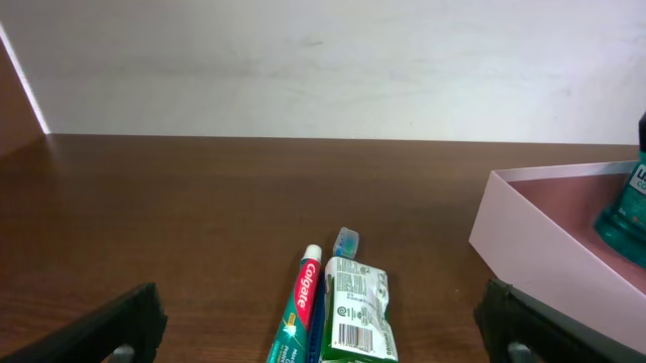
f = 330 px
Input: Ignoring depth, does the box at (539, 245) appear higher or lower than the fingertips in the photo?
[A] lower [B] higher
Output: B
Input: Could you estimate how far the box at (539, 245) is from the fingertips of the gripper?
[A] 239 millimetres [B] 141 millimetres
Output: A
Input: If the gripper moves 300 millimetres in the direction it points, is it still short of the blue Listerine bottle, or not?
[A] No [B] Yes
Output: A
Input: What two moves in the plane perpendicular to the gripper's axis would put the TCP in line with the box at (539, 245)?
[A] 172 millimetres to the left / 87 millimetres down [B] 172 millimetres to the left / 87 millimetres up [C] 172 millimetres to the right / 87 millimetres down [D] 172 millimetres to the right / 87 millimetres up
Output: C
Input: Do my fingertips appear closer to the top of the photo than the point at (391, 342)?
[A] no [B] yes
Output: B
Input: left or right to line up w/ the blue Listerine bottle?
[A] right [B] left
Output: A
